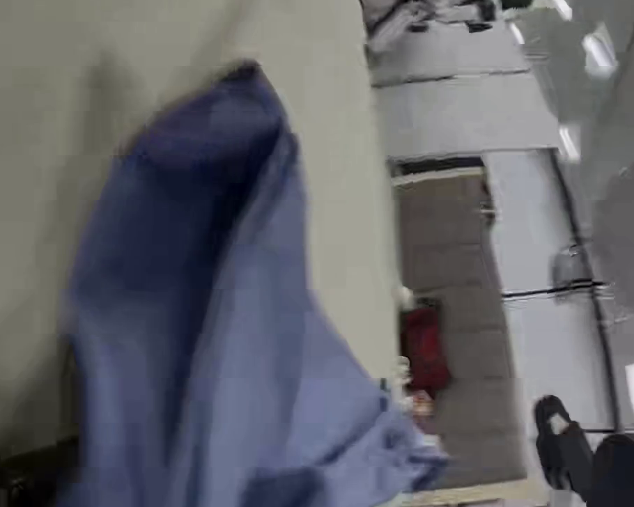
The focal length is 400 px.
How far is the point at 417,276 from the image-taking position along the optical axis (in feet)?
4.280

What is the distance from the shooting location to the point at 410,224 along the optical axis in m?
1.411

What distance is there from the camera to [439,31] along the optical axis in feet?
12.110

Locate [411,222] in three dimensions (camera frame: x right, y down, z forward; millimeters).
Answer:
(343, -114, 1414)

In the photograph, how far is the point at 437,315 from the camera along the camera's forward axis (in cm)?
121.2

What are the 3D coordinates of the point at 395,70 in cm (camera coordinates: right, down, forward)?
(72.1, -177.1, 350.6)

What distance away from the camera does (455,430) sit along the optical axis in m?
1.039

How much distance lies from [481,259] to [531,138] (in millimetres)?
2113

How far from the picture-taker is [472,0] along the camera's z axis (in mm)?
2078

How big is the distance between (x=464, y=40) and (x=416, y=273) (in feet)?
11.246

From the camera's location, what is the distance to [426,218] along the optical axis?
1412 mm

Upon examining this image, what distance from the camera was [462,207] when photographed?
4.609 feet

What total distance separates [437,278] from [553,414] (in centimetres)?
96.7

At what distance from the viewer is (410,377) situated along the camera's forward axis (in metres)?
1.073

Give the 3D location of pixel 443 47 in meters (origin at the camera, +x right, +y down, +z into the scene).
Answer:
(1.245, -2.127, 3.550)

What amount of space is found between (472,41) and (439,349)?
12.012 ft
